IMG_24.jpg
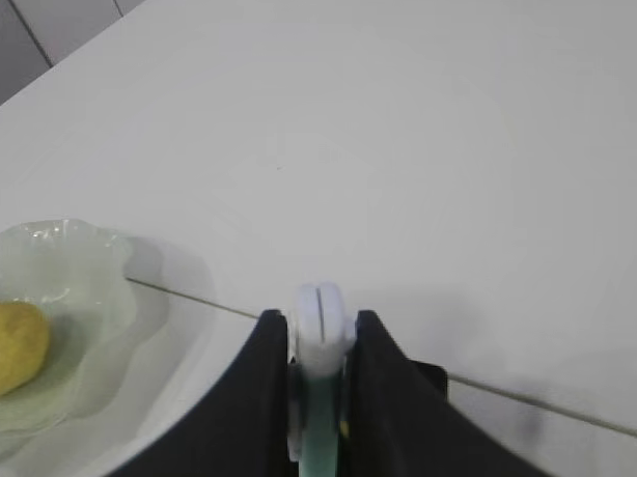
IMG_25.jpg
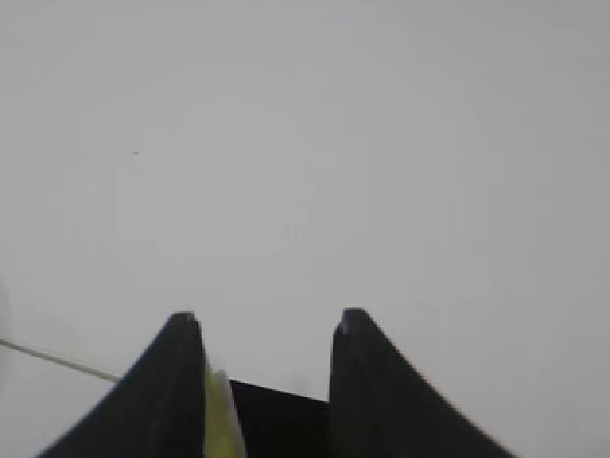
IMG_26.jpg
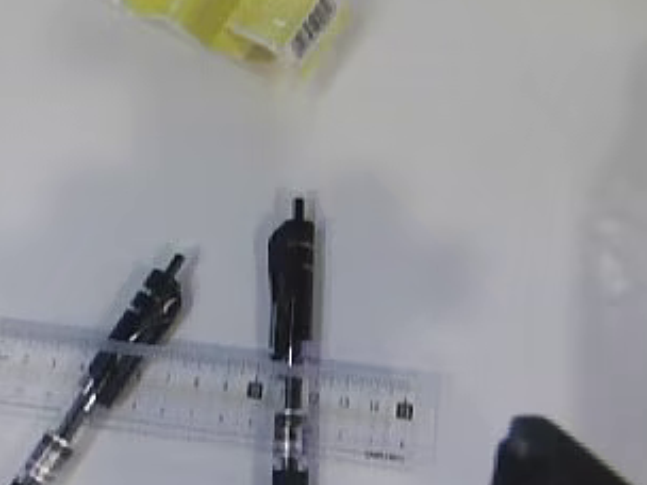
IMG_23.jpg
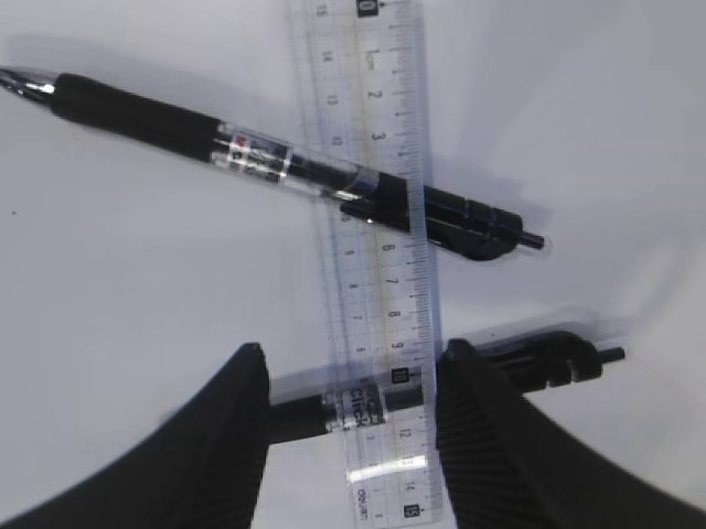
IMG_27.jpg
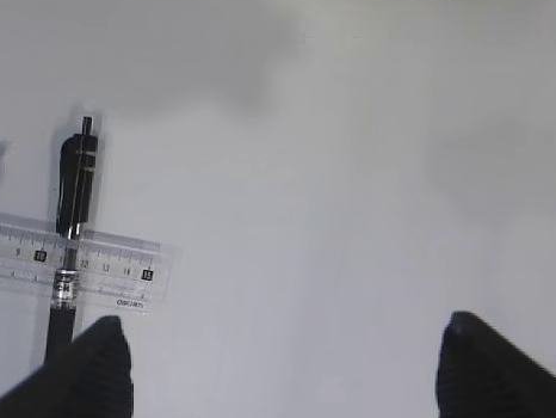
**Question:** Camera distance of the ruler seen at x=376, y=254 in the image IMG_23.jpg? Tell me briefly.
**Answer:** That's 15.4 cm.

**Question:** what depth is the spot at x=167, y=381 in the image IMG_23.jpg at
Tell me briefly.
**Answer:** I'd say 16.6 cm.

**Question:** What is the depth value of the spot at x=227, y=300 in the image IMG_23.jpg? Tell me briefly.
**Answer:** About 15.9 cm.

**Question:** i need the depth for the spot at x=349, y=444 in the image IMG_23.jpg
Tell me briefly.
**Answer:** Looks like 17.6 cm.

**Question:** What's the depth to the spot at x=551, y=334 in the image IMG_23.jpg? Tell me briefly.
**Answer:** It's about 16.8 cm away.

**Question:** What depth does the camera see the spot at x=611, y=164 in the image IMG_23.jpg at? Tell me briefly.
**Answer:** Approximately 15.5 cm.

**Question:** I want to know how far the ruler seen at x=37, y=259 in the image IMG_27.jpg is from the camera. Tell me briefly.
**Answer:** I'd estimate 28.3 cm.

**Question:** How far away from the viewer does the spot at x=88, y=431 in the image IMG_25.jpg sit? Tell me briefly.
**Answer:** Looks like 7.9 cm.

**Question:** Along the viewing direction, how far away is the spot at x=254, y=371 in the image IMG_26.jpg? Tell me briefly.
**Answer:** It's roughly 35.5 cm from the lens.

